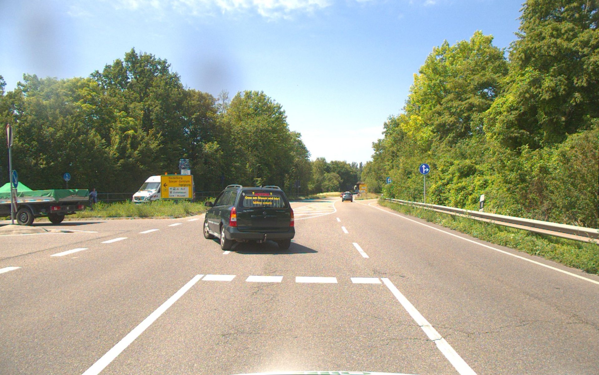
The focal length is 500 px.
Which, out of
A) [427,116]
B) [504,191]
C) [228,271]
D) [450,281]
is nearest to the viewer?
[450,281]

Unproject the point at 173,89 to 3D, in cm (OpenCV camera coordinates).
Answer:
(-1389, -961, 5361)

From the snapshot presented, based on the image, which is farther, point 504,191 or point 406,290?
point 504,191

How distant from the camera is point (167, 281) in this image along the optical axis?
26.0ft

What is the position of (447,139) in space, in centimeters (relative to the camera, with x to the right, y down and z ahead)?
(970, -290, 3407)

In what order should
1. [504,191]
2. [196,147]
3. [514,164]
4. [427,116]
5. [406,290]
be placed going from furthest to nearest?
[196,147] > [427,116] > [504,191] > [514,164] > [406,290]

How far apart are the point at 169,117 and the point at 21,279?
151 feet

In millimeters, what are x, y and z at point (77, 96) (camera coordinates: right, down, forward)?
(-20169, -7482, 44790)

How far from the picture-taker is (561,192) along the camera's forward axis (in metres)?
16.1

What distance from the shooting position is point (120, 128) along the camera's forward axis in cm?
4620

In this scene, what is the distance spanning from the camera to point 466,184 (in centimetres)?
2645

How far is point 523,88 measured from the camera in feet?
67.0

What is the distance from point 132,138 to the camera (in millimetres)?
48024

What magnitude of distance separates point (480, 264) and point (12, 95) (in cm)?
3921

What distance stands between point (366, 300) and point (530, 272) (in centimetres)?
416

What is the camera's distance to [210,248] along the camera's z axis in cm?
1219

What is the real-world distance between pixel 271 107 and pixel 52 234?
2415 inches

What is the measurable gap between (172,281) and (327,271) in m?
2.73

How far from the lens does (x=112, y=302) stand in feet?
21.5

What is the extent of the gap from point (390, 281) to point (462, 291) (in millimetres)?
1238

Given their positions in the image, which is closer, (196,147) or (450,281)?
(450,281)

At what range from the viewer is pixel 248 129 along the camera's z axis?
70.0 m

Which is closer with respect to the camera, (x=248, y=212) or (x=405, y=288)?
(x=405, y=288)
